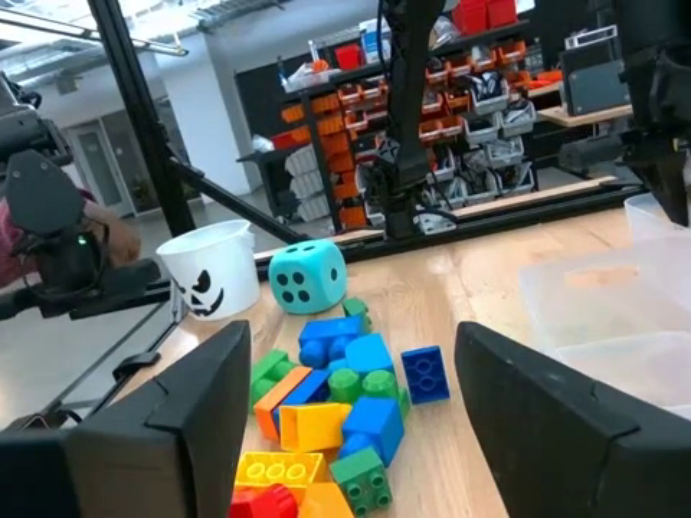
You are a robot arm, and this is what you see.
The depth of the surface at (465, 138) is 233 cm.
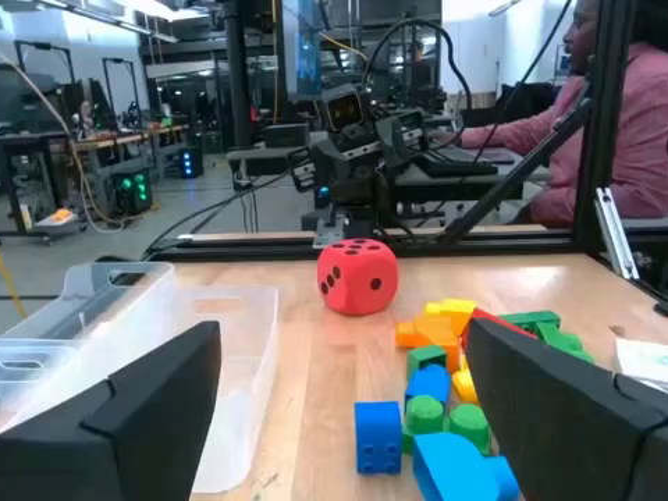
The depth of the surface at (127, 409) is 6 cm.
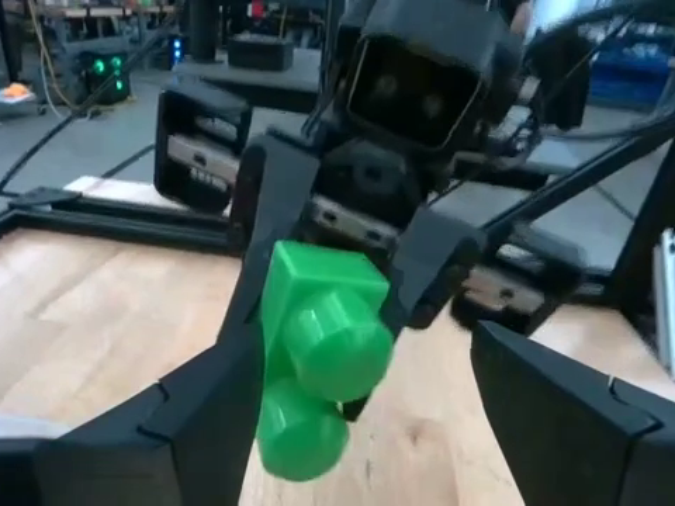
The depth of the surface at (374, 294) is 13 cm.
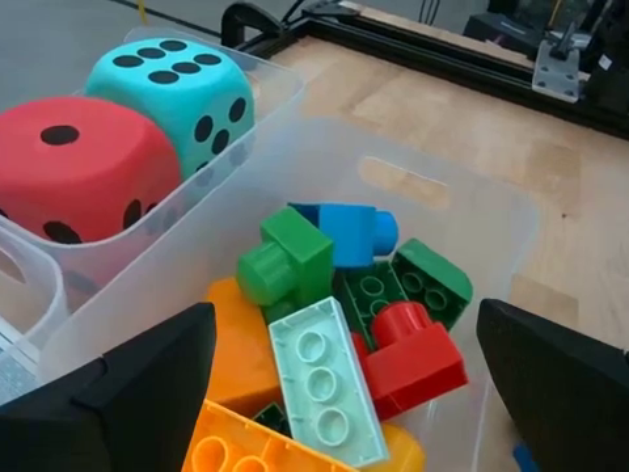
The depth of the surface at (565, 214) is 35 cm.
